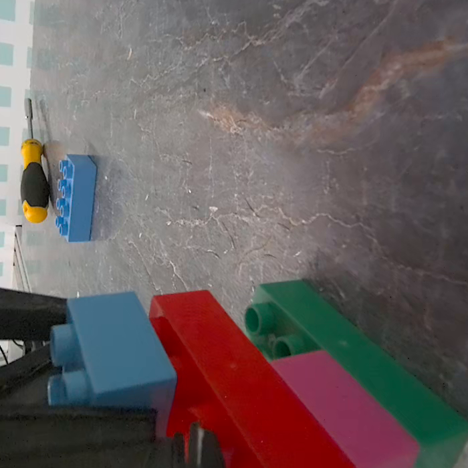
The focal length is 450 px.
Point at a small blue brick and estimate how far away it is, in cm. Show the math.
Location: (109, 354)
Edges: (51, 339), (174, 370)
Size in pixels = √((174 - 51)² + (370 - 339)²) = 127 px
Physical size ≈ 3.2 cm
Depth = focal length × physical size / size in pixels = 450 × 3.2 / 127 = 11.3 cm
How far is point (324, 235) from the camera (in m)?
0.150
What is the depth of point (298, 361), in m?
0.118
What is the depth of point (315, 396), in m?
0.107
